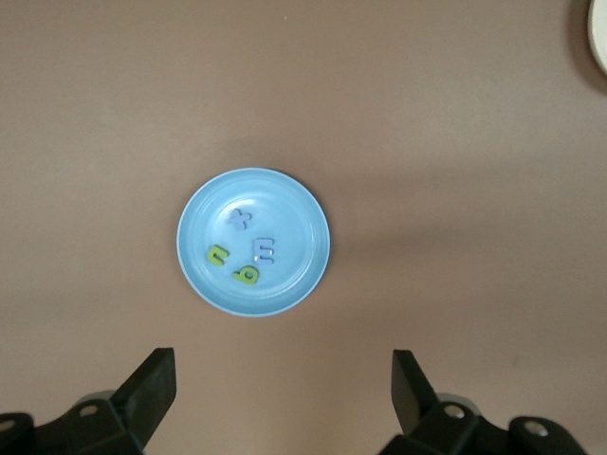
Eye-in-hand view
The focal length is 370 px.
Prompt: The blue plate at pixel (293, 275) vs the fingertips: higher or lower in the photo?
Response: higher

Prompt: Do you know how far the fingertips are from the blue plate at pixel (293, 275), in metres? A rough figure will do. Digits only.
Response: 0.35

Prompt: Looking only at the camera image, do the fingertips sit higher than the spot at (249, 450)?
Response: yes

